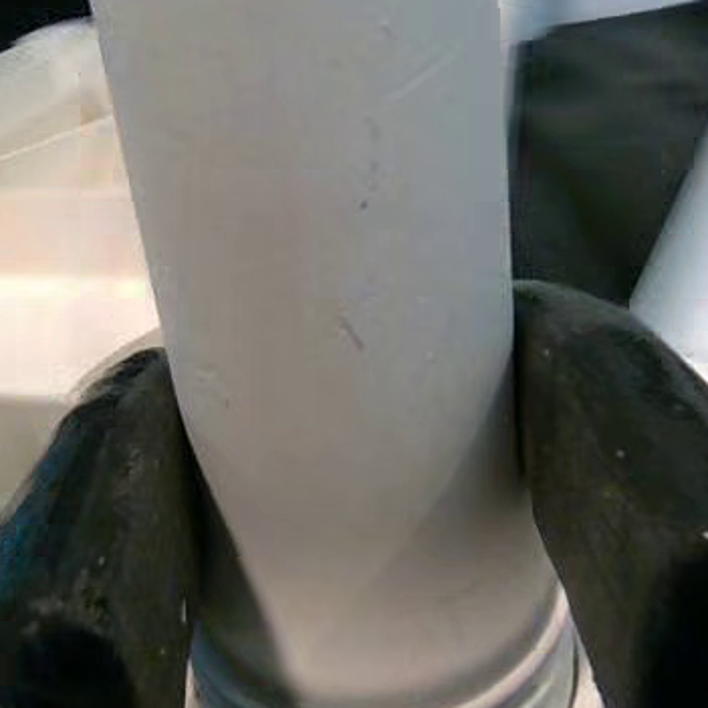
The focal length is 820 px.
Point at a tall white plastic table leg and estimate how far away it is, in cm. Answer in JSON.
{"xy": [315, 186], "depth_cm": 6.7}
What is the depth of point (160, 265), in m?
0.07
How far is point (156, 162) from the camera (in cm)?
7.0
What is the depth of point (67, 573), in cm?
6.1
